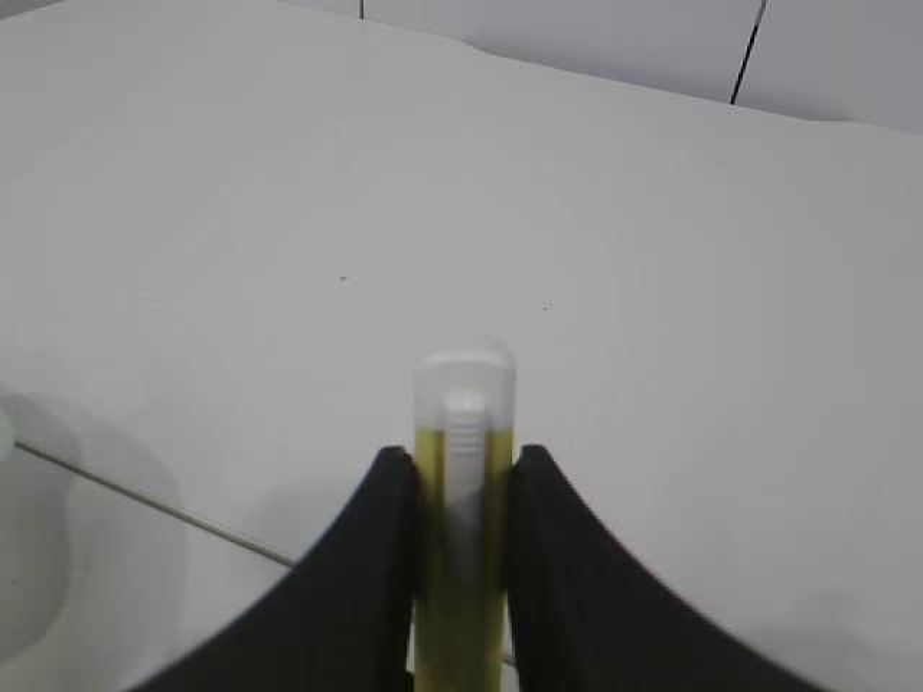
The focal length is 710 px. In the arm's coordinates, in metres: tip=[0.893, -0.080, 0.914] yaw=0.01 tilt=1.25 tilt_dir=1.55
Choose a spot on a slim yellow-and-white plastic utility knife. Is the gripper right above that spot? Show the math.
Slim yellow-and-white plastic utility knife: pixel (463, 433)
Spot straight below the gripper: (457, 466)
Gap right in the image ≈ 0.000 m
Gap up in the image ≈ -0.003 m
Image right, in the arm's axes = (cos(yaw), sin(yaw)) = (cos(0.01), sin(0.01)) = (1.000, 0.010)
Image up, in the arm's axes = (-sin(yaw), cos(yaw)) = (-0.010, 1.000)
Move = gap right × image right + gap up × image up = 0.000 × (1.000, 0.010) + (-0.003) × (-0.010, 1.000) = (0.000, -0.003) m
New position = tip + move = (0.893, -0.080) + (0.000, -0.003) = (0.893, -0.083) m
Distance to move = √(0.000² + (-0.003)²) = 0.003 m
Lined up (within 0.02 m)? 0.003 < 0.02, so yes
